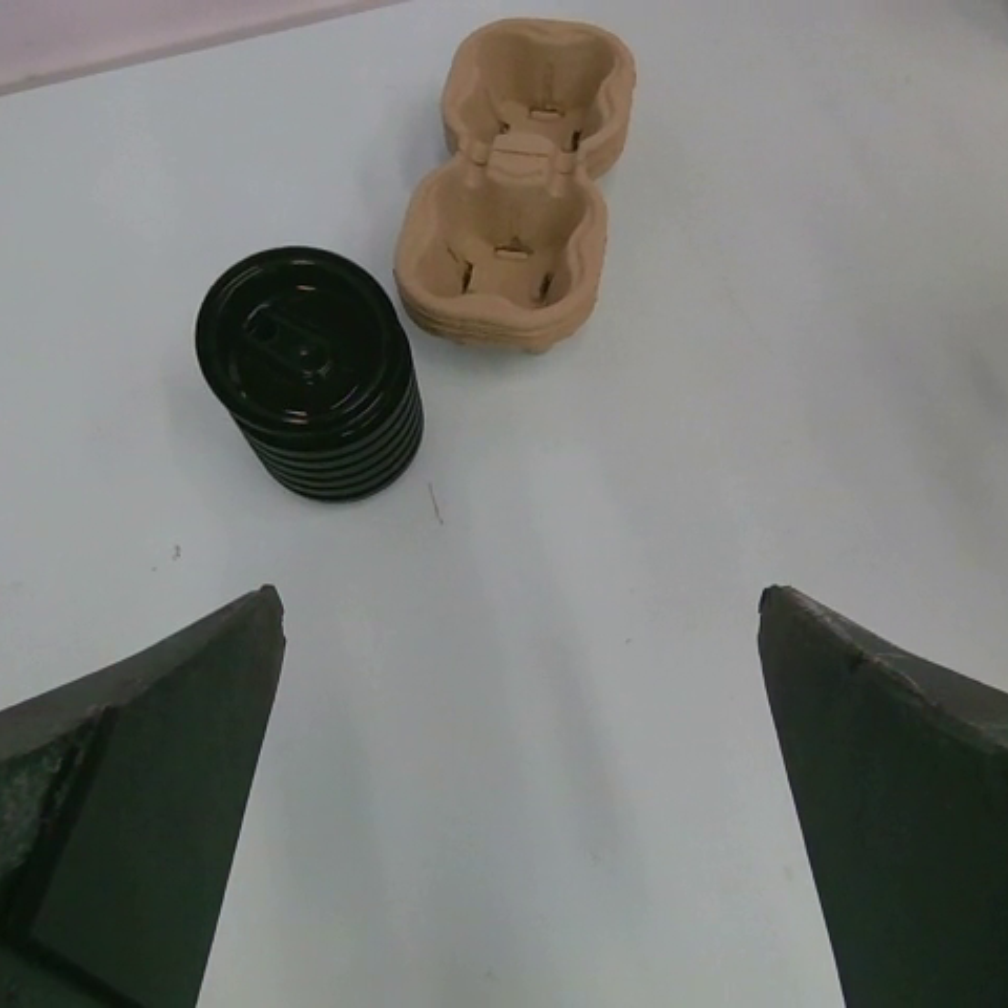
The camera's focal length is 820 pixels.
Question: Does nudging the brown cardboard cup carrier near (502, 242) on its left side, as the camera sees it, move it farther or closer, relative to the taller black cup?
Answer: farther

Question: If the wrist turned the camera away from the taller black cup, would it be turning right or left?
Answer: right

